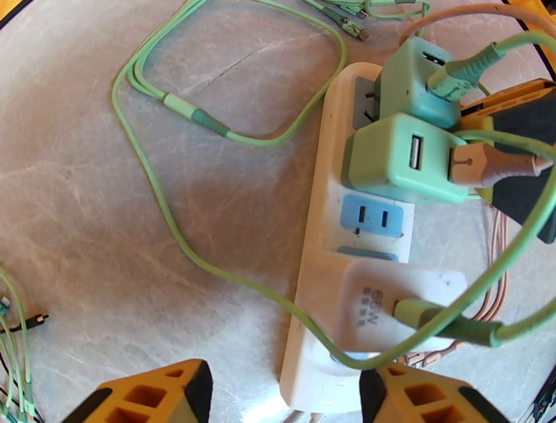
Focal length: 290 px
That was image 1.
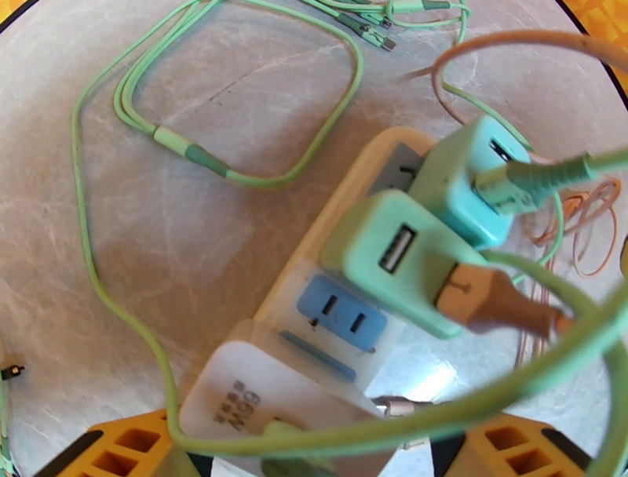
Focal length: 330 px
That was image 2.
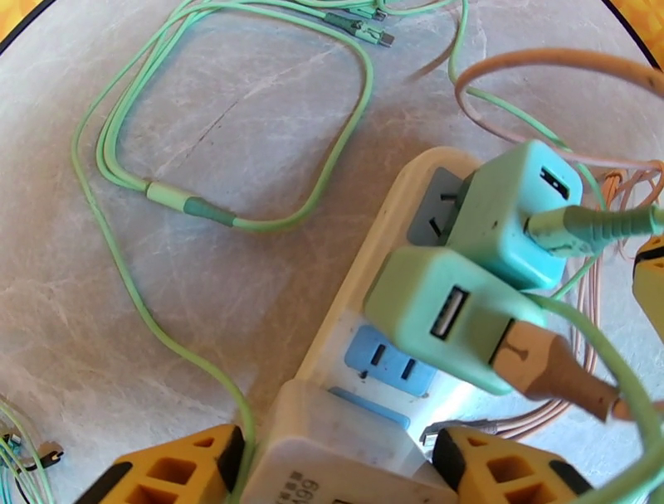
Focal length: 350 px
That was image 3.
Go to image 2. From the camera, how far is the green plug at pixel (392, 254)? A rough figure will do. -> Around 0.08 m
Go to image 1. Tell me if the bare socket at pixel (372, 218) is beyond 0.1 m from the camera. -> Yep
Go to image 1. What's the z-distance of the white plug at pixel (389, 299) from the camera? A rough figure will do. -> Around 0.09 m
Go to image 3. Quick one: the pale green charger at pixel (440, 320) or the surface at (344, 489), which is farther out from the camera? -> The pale green charger at pixel (440, 320)
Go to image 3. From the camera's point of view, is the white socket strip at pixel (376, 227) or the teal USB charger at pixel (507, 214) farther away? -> The white socket strip
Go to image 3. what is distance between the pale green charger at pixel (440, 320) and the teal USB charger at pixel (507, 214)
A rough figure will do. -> Around 0.03 m
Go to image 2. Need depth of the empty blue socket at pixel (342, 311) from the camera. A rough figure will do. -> Around 0.12 m
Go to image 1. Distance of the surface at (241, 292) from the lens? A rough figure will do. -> Around 0.15 m
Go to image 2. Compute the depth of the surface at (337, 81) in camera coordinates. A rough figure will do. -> Around 0.16 m
